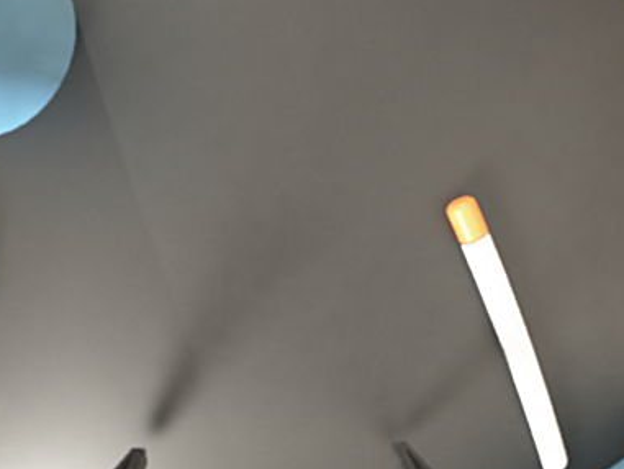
Measured from the camera, the pen seen at [511, 335] is 13.9 centimeters away.
Seen from the camera, the surface at [64, 396] lies at a depth of 14.0 centimeters.
Measured from the camera, the surface at [123, 355] is 14.0 centimeters away.
In this image, the depth of the surface at [230, 184] is roughly 13.5 centimeters.
